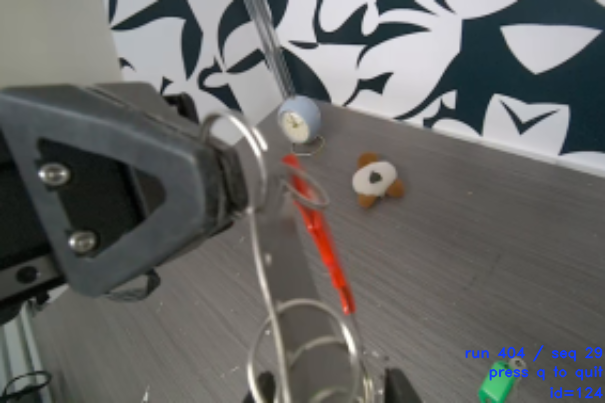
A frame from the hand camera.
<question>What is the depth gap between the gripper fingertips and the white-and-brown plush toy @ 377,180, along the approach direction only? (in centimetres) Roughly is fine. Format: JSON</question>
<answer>{"result_cm": 41}</answer>
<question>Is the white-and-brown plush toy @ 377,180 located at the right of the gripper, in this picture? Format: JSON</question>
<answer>{"result": true}</answer>
